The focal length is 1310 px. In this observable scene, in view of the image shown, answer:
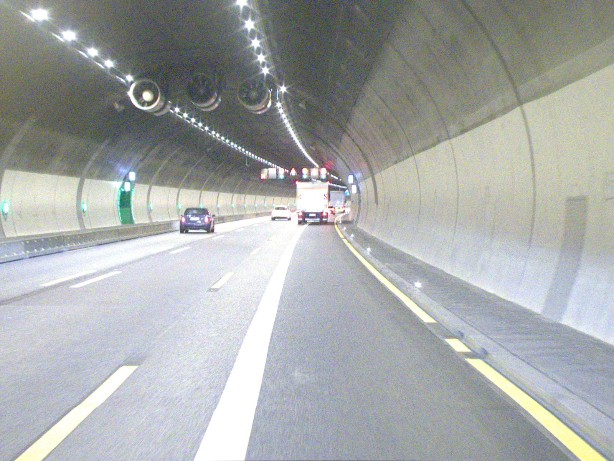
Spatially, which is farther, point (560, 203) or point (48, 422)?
point (560, 203)

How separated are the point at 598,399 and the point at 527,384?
1.33 metres

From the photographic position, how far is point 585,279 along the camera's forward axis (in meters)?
16.1

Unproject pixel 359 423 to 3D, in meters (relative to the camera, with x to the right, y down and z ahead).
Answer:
(0.37, 1.37, 9.41)

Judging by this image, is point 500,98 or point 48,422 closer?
point 48,422

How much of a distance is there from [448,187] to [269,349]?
814 inches

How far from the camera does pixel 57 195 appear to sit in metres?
66.9

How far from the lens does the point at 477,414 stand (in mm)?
9886

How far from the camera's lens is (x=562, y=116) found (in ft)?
58.6

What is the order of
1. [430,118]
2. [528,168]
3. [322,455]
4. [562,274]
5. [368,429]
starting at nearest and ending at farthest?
[322,455]
[368,429]
[562,274]
[528,168]
[430,118]

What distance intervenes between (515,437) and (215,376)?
3.92m

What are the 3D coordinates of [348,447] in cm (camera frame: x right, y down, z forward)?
(27, 139, 849)

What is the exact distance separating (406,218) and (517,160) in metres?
27.9

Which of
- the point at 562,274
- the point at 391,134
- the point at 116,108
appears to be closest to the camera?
the point at 562,274

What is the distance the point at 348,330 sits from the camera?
16787 mm

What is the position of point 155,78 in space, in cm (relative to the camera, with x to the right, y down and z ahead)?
(-711, -712, 6189)

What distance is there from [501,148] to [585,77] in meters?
7.93

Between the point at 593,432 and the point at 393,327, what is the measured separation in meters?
8.08

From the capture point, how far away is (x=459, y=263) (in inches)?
1138

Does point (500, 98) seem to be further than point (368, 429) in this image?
Yes

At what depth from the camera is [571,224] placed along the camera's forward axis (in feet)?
58.2

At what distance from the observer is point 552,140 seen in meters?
18.9

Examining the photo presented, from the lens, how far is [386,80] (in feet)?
124
